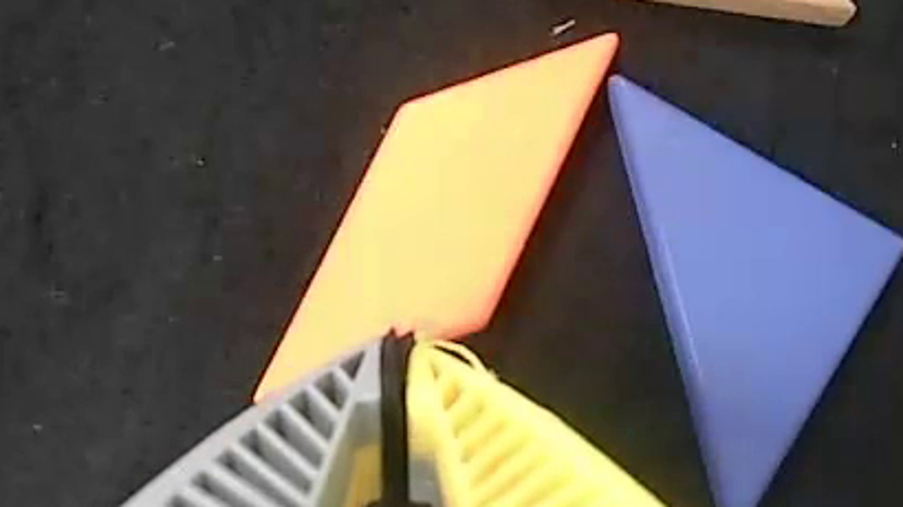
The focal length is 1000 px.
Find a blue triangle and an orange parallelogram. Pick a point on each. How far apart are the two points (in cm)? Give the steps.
Blue triangle: at (769, 272), depth ≈ 13.9 cm
Orange parallelogram: at (432, 232), depth ≈ 14.2 cm
Gap in the image plane ≈ 4.7 cm
Depth gap = 14.2 - 13.9 = 0.3 cm
Straight-line distance = √(gap in the image plane² + depth gap²) = √(4.7² + 0.3²) = 4.7 cm
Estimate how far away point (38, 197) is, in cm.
15.9
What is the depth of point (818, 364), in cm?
13.6
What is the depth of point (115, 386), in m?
0.15
